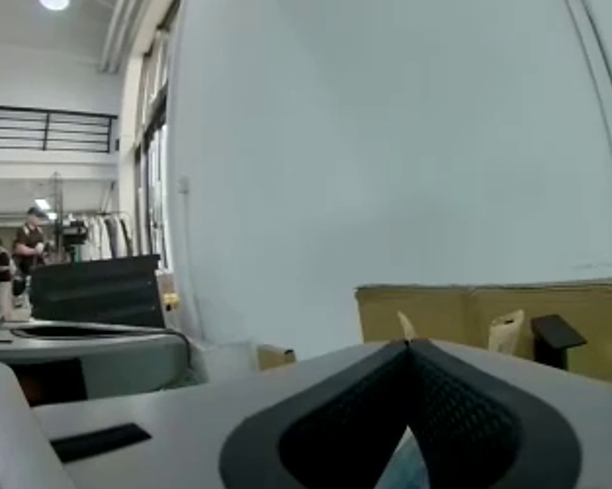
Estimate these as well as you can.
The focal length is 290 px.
For the surface at (255, 24) and the surface at (507, 102), which is farther from the camera? Answer in a sentence.
The surface at (255, 24) is the farther one.
Nearer to camera: the surface at (569, 18), or the surface at (247, 47)? Tell me briefly.
Looks like the surface at (569, 18).
Next, the distance between the surface at (216, 270) and the surface at (255, 24). In cm, please. Tell me briefly.
Somewhere around 109.6 cm.
Which one is more in the foreground, the surface at (212, 372) or the surface at (216, 270)? Answer in a sentence.
The surface at (212, 372) is closer.
